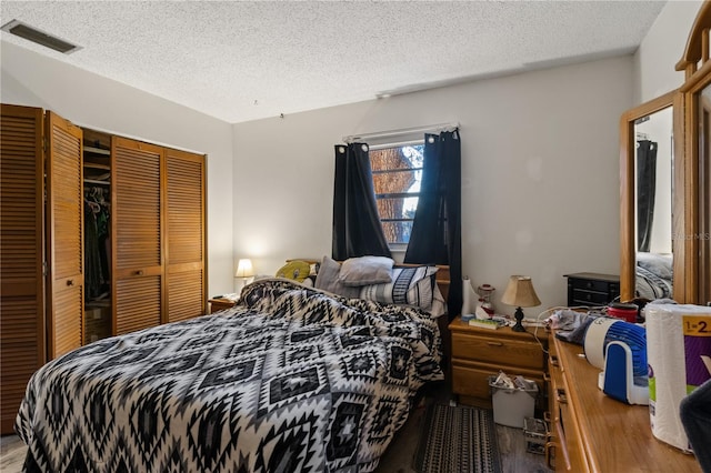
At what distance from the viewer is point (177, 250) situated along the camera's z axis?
11.0ft

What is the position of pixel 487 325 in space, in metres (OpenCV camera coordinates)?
(0.93, 0.63, 2.31)

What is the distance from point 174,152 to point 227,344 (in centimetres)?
240

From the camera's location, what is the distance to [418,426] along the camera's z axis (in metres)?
2.11

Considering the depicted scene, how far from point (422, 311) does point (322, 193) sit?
1636 mm

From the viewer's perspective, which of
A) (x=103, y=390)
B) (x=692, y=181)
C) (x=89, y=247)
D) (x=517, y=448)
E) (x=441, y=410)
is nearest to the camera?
(x=692, y=181)

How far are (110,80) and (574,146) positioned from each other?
3828mm

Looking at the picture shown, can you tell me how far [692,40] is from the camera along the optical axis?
114 centimetres

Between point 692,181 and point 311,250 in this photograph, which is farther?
point 311,250

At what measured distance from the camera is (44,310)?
7.10ft

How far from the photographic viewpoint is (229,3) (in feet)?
6.06

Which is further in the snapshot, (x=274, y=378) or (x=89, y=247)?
(x=89, y=247)

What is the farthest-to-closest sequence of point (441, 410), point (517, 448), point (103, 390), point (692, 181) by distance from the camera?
point (441, 410), point (517, 448), point (103, 390), point (692, 181)

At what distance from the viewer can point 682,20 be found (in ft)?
5.30

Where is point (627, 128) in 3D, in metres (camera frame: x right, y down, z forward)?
(1.33, -0.53, 1.60)

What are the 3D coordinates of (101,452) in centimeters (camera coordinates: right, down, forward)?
(-104, 89, 134)

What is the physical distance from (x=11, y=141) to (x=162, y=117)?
1284mm

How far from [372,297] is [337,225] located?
34.8 inches

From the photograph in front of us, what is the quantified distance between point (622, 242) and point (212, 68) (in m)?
2.98

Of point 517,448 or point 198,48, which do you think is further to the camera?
point 198,48

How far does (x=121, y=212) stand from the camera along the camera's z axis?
9.42 ft

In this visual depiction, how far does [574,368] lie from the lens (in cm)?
110

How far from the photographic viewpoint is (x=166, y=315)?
3238 millimetres
